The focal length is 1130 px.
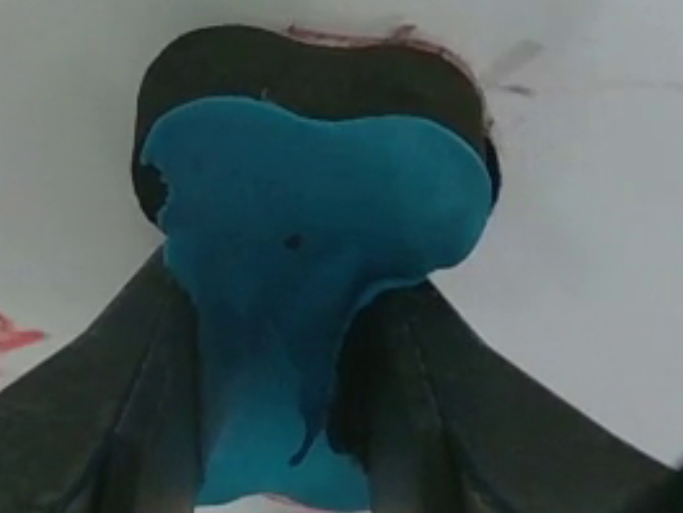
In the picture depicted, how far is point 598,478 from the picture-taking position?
7.8cm

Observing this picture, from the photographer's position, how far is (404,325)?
0.115 m

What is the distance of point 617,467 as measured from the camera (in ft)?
0.264

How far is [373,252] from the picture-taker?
4.74 inches

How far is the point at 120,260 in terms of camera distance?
171 mm

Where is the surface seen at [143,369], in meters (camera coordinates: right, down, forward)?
(-0.018, 0.010, 0.102)

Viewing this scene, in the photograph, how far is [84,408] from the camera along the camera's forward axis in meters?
0.092

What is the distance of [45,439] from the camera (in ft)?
0.279

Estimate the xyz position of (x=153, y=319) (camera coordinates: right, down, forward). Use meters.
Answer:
(-0.019, 0.006, 0.115)

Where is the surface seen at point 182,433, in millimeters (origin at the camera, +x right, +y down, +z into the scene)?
(-16, 18, 118)

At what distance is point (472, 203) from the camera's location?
0.385ft

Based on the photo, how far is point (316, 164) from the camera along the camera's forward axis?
11.4 centimetres
